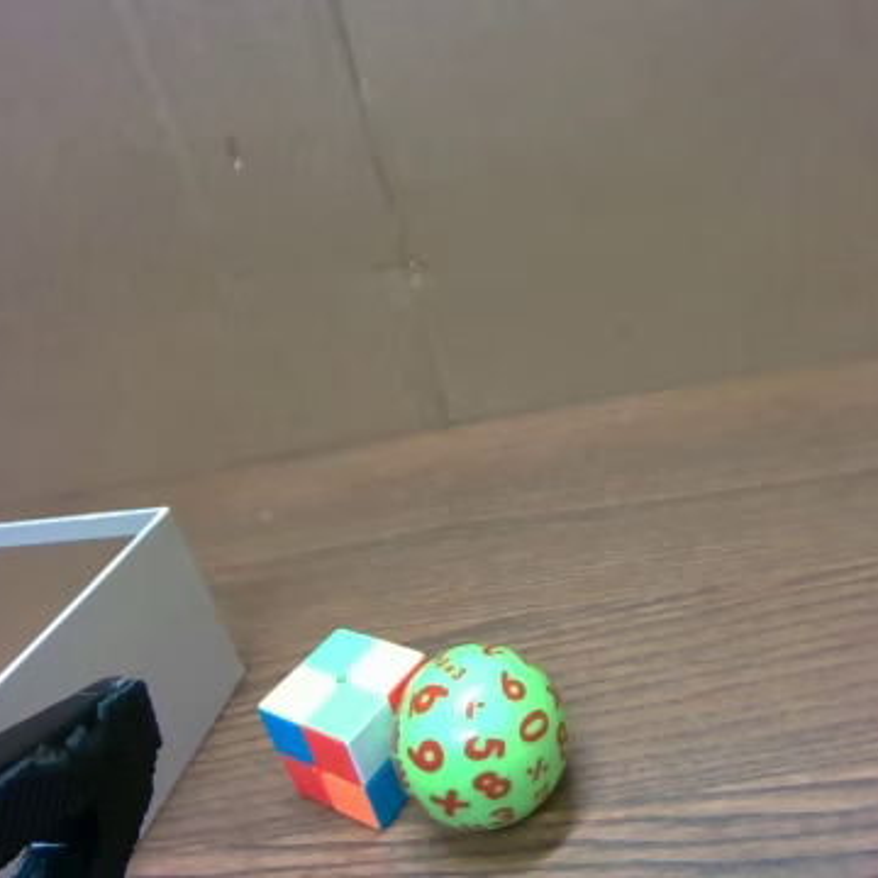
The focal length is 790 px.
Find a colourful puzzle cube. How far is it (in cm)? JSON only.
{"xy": [328, 710], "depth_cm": 30.4}
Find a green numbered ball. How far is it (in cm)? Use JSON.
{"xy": [481, 718], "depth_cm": 27.4}
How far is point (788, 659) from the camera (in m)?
0.346
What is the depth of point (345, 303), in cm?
60.5
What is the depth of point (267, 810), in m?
0.329
